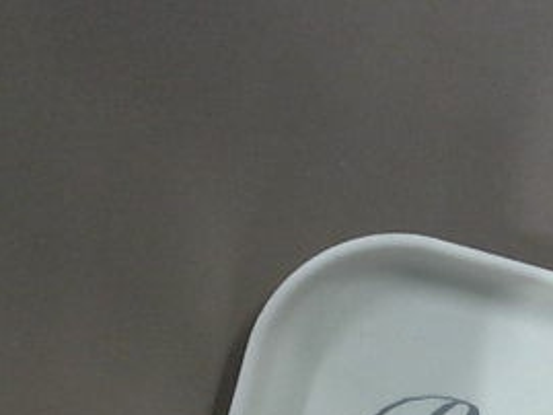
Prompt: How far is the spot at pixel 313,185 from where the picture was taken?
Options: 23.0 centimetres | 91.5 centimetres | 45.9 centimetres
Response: 23.0 centimetres

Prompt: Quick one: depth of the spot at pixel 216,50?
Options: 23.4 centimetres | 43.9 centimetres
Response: 23.4 centimetres

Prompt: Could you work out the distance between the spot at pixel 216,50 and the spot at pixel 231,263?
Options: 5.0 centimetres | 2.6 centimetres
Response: 5.0 centimetres

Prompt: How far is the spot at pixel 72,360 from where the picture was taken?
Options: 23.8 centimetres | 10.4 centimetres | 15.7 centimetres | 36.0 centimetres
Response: 23.8 centimetres

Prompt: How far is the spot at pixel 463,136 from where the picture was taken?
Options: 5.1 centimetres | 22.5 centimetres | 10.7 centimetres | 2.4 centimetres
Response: 22.5 centimetres

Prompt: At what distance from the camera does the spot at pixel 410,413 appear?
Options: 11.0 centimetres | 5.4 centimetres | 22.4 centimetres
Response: 22.4 centimetres

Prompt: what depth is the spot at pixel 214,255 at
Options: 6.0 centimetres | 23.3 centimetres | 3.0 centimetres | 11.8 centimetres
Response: 23.3 centimetres

